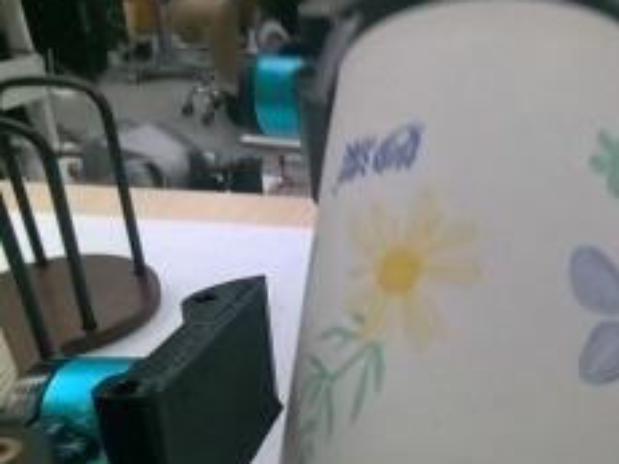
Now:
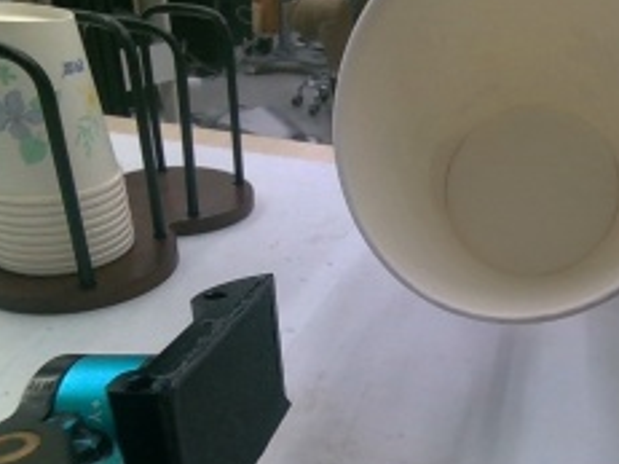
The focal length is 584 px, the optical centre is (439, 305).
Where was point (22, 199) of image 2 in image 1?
out of view
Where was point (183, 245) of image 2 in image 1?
hidden
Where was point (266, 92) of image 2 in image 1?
[153, 103]
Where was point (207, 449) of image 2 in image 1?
on the gripper
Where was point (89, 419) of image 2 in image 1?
on the gripper
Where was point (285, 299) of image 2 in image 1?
hidden
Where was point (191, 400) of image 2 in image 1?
on the gripper
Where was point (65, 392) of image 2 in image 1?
on the gripper
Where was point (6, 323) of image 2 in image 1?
out of view
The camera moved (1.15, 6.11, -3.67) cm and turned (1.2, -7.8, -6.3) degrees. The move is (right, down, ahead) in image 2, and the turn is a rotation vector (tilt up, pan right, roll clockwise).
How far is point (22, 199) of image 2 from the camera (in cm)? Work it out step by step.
Same point in image 1: out of view, so can't triangulate
Depth by eye ≈ 28.3 cm
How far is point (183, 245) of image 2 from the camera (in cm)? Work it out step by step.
Same point in image 1: hidden, so can't triangulate
Depth by eye ≈ 37.6 cm
